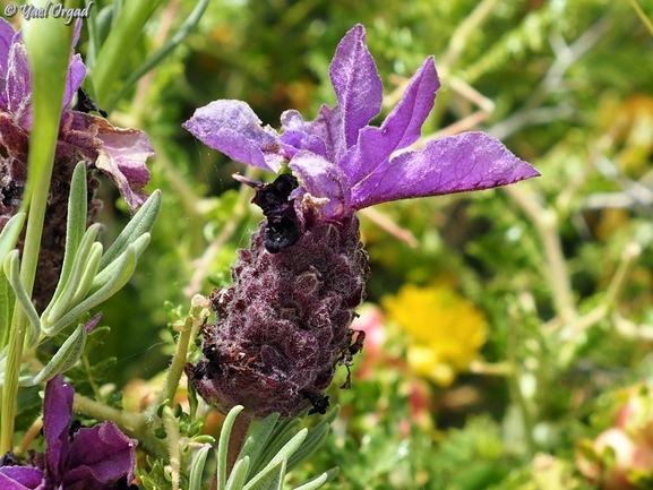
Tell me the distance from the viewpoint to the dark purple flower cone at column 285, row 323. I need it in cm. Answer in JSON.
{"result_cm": 12.5}
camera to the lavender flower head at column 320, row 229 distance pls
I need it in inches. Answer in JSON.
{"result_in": 5.0}
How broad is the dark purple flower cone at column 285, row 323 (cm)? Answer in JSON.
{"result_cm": 1.5}
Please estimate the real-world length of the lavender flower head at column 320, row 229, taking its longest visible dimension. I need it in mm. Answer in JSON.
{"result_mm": 41}
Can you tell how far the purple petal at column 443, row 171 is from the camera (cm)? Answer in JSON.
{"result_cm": 12.4}
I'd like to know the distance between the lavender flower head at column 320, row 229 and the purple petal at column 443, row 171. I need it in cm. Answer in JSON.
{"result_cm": 1.3}
